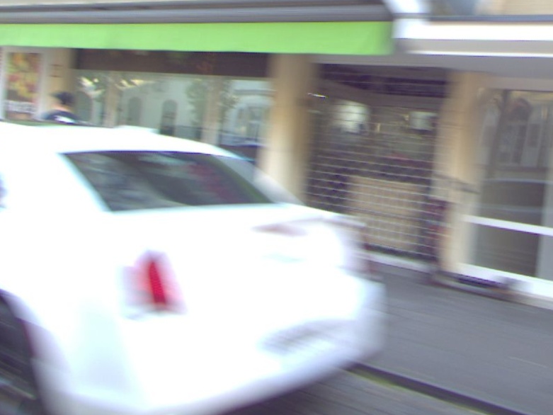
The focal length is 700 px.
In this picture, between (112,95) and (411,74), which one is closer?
(411,74)

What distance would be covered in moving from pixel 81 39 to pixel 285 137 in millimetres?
3340

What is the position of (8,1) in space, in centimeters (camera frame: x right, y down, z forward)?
(-393, -300, 1130)

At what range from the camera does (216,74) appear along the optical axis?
10.2 meters

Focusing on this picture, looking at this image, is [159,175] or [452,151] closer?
[159,175]

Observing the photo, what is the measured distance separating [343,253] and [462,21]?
3151mm

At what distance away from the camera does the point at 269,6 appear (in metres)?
8.29

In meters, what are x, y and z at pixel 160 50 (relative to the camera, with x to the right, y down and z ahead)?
(-1.43, -1.93, 9.25)

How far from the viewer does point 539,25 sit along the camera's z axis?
5.70 m

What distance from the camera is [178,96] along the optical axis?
14147mm

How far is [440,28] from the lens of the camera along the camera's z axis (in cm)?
636

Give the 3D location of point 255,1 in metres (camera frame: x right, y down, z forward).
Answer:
(-0.22, -2.29, 8.13)

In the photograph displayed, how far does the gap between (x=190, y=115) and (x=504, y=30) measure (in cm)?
924

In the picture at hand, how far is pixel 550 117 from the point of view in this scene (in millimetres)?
8480

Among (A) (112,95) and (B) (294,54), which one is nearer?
(B) (294,54)

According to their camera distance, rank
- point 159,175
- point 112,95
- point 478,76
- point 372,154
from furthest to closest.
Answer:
1. point 112,95
2. point 372,154
3. point 478,76
4. point 159,175

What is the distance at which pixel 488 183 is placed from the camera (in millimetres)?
8015

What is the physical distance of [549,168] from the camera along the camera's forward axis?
30.6ft

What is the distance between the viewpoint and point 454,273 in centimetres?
761

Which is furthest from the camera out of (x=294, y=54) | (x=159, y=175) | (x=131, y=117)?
(x=131, y=117)

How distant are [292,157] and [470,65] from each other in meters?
3.16

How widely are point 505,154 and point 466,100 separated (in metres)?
1.40

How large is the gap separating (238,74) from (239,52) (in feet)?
5.33
